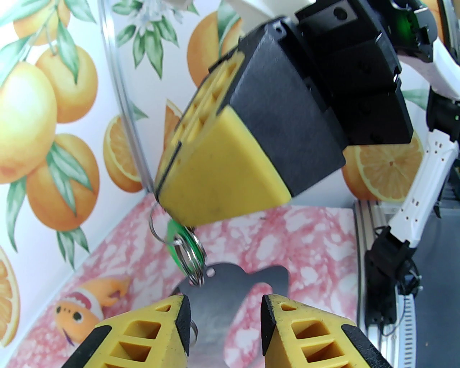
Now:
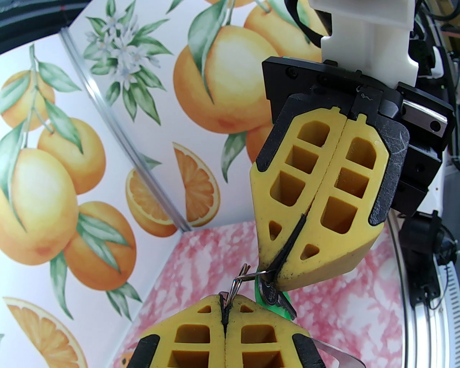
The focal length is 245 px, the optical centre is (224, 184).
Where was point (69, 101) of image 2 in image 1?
[81, 29]
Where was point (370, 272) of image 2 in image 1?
[330, 281]
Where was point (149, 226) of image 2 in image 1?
[116, 177]
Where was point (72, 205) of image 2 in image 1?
[49, 131]
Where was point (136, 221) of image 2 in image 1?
[105, 167]
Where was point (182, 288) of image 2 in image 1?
[133, 248]
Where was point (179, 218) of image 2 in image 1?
[148, 177]
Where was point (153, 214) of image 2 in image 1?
[124, 165]
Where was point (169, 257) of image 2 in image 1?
[127, 213]
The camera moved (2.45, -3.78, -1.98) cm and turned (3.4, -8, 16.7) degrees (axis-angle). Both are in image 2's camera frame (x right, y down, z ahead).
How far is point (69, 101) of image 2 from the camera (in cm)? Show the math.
In image 1: (81, 29)
Lens distortion: too large to triangulate
Estimated depth ≈ 61.7 cm
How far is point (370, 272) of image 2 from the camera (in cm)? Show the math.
In image 1: (330, 281)
Lens distortion: too large to triangulate
Estimated depth ≈ 41.3 cm
